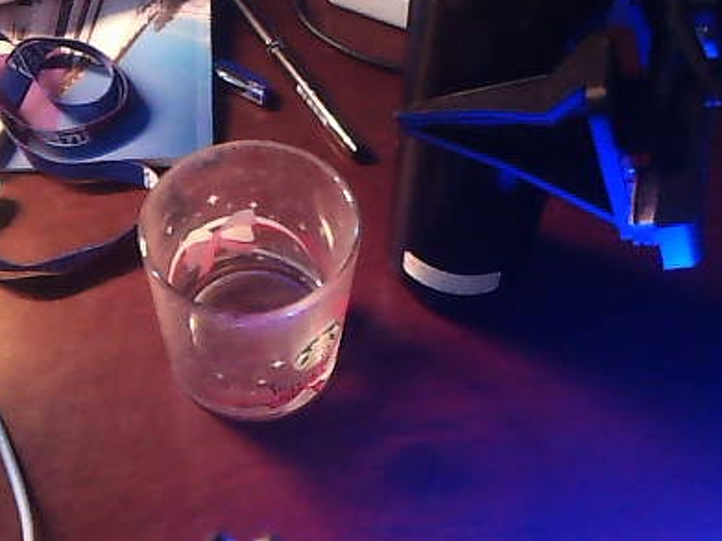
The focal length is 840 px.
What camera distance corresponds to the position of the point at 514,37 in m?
0.262

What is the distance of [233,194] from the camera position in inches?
13.04

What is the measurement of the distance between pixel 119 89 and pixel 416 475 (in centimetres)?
23.7

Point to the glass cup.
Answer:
[248, 279]

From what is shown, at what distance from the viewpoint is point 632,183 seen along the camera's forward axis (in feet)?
0.779

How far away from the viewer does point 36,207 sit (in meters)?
0.397

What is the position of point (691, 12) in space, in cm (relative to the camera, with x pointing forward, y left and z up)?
(22.7, -8.9, 7.0)

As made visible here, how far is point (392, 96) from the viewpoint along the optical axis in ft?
1.510

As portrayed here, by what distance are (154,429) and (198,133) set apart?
0.156 meters

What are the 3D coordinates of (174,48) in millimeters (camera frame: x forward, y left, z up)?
(447, 102, 121)

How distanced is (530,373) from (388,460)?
0.076m

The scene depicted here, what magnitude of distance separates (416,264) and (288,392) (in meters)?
0.079

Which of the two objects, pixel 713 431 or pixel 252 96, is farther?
pixel 252 96

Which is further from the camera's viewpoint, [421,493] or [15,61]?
[15,61]

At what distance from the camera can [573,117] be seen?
24.4 cm

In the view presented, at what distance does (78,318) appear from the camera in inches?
14.44

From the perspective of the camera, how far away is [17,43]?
1.430 feet

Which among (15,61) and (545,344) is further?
(15,61)
